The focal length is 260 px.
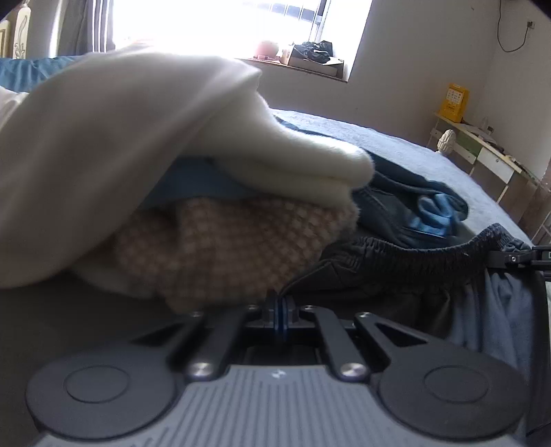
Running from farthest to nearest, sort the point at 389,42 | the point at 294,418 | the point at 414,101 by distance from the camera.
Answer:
the point at 414,101 > the point at 389,42 > the point at 294,418

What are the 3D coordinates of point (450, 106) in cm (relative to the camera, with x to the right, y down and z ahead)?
(123.1, -93.2, 134.6)

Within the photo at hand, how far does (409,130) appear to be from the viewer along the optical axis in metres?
1.588

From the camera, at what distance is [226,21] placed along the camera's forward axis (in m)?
1.393

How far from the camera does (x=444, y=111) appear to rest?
1413mm

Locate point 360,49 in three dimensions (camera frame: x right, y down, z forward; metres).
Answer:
(0.540, -1.201, 1.263)

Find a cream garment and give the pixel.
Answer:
(121, 138)

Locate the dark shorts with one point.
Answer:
(396,272)

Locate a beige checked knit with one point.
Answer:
[224,248]

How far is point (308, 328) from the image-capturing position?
0.093 m

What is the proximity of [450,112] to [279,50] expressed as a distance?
127.1 centimetres

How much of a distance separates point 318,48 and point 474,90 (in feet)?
4.351

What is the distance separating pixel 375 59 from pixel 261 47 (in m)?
0.765

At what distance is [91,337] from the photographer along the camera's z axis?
0.141 meters

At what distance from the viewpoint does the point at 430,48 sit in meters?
1.223

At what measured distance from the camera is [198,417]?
0.048m

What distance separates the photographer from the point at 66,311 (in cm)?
14.8

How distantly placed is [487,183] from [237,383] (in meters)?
1.728

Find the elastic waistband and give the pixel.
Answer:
(424, 253)

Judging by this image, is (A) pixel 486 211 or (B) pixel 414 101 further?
(B) pixel 414 101

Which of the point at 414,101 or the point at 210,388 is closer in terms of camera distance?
the point at 210,388
